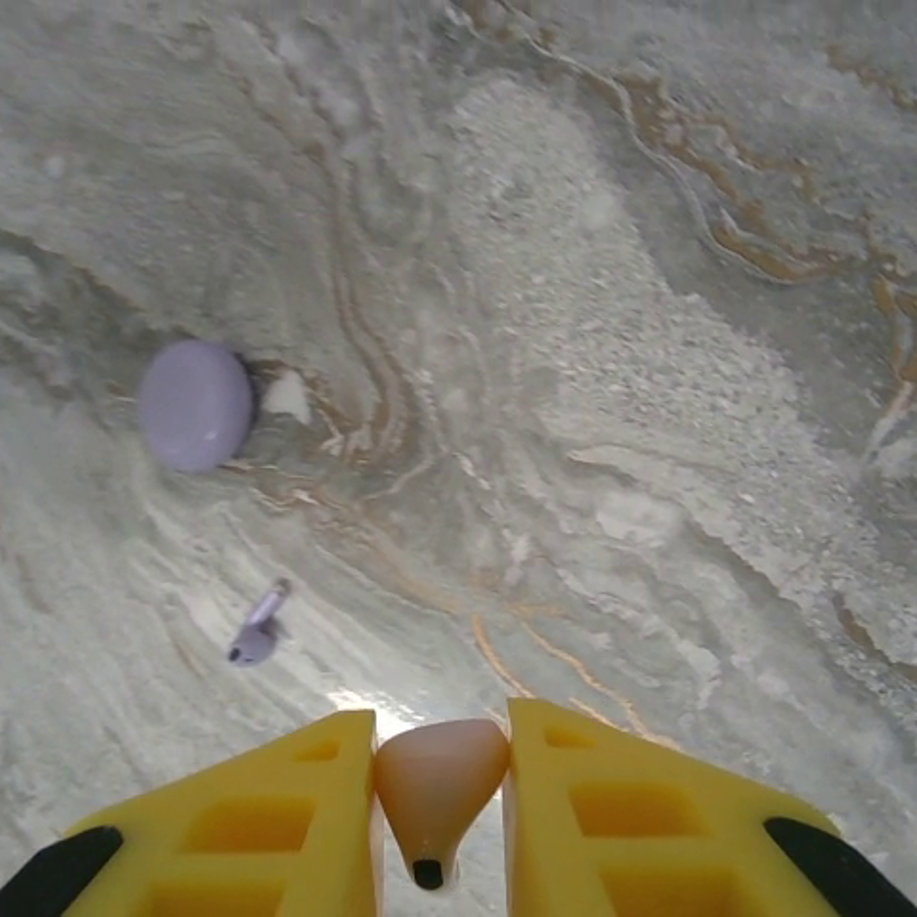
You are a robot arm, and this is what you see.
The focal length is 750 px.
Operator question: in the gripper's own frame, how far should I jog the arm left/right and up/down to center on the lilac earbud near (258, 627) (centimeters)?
left by 6.6 centimeters and down by 10.6 centimeters
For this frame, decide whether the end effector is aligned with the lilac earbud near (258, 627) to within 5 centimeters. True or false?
false
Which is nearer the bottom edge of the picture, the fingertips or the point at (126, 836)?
the point at (126, 836)
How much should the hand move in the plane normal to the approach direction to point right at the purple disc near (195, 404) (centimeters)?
left by 8.8 centimeters and down by 2.9 centimeters
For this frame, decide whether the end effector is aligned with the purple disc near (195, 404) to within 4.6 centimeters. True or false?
false
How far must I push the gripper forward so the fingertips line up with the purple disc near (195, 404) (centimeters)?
18.4 centimeters
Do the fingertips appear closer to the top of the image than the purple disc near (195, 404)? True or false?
false
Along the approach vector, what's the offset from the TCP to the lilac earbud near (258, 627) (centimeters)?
15.3 centimeters
